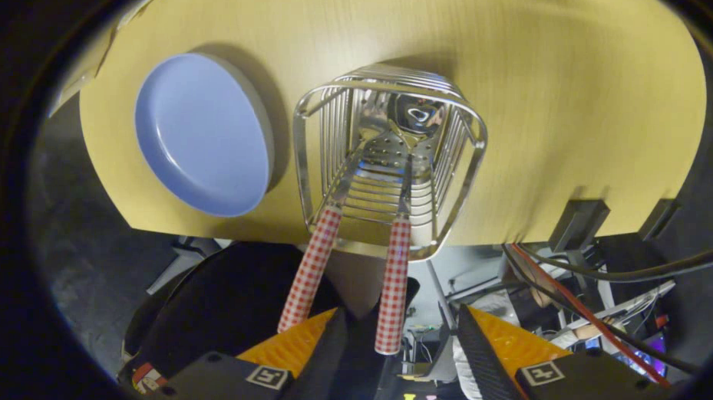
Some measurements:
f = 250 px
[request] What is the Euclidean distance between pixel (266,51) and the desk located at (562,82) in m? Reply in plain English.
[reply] The estimated distance from the desk located at (562,82) to pixel (266,51) is 0.255 metres.
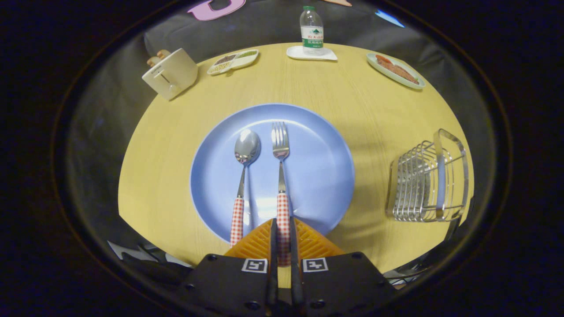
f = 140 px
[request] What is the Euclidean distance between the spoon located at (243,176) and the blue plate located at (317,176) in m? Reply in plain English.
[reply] The estimated distance from the blue plate located at (317,176) to the spoon located at (243,176) is 0.092 metres.
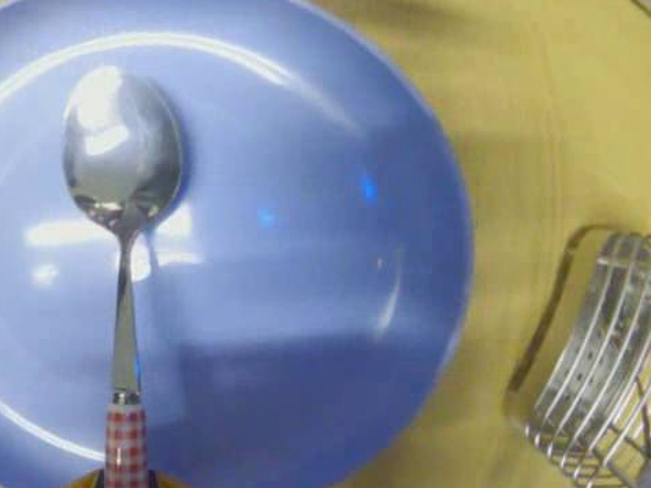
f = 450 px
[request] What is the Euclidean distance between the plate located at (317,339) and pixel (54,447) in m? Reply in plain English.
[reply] The estimated distance from pixel (54,447) to the plate located at (317,339) is 0.113 metres.
